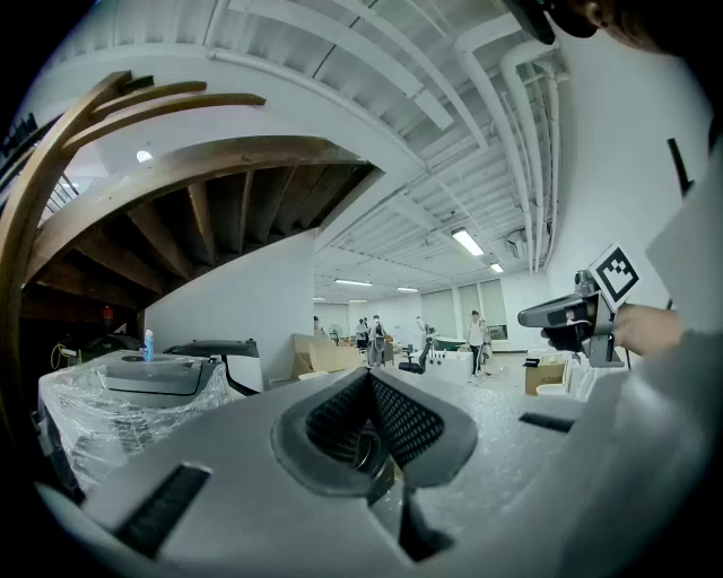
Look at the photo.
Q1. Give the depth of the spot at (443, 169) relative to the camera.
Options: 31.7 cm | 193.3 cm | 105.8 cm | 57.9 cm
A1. 105.8 cm

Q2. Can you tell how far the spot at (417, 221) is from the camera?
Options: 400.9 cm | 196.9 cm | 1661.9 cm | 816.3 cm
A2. 196.9 cm

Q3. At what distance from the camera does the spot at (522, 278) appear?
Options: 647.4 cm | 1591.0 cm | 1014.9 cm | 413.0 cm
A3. 413.0 cm

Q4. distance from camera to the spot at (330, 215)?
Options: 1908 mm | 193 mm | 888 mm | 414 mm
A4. 1908 mm

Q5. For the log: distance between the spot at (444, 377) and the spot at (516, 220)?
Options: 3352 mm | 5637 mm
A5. 3352 mm

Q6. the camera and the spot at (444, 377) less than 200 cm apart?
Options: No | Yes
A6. No

